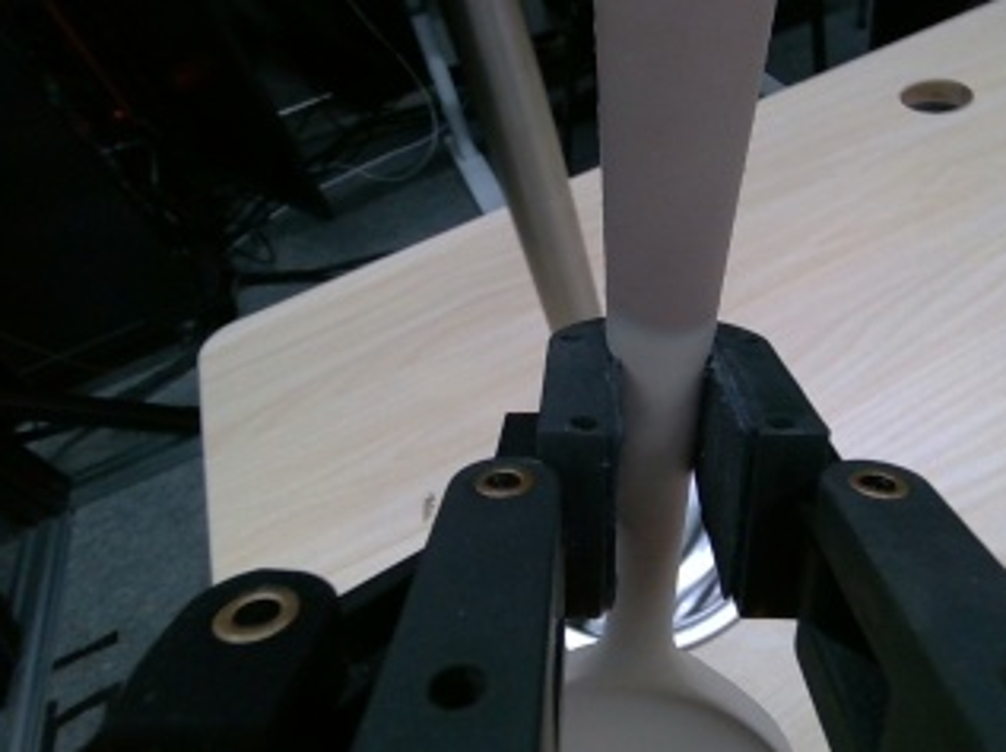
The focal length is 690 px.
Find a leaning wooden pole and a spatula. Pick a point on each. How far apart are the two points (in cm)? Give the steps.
Leaning wooden pole: pixel (531, 163), depth ≈ 18.8 cm
Spatula: pixel (668, 191), depth ≈ 7.7 cm
Gap across the image ≈ 4.7 cm
Depth gap = 18.8 - 7.7 = 11.1 cm
Distance = √(gap across the image² + depth gap²) = √(4.7² + 11.1²) = 12.1 cm
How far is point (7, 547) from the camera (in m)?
1.212
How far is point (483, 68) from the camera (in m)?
0.167
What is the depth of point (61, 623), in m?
1.089
